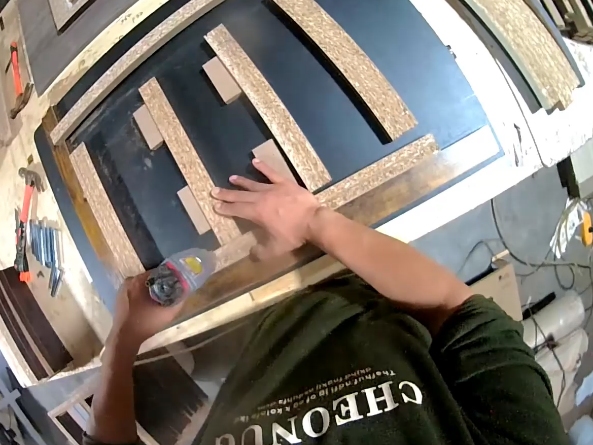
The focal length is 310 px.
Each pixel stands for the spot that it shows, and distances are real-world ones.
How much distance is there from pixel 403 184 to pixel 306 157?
14.7 cm

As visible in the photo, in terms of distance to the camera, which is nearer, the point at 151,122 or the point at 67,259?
the point at 151,122

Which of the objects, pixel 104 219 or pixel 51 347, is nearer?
pixel 104 219

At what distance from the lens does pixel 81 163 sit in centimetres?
48.9

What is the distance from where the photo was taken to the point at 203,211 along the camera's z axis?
0.472 m

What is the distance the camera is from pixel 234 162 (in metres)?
0.466

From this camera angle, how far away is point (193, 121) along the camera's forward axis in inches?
18.27

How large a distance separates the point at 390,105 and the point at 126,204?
0.474 metres

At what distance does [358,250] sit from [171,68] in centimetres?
42.0

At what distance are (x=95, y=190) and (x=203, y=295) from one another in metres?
0.285

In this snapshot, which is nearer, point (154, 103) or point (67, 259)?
point (154, 103)

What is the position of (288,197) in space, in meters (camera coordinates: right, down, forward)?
(-0.010, -0.034, 0.420)

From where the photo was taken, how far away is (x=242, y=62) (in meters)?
0.436

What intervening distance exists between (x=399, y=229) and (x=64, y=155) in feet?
2.133

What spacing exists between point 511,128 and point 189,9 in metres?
0.588

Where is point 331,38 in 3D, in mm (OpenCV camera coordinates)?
(64, -279, 414)

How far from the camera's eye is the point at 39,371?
510 millimetres

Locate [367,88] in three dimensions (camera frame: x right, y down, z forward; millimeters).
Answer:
(109, -195, 420)

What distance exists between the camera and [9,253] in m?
0.591

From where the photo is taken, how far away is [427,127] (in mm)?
424

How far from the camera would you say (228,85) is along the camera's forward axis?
0.446 m
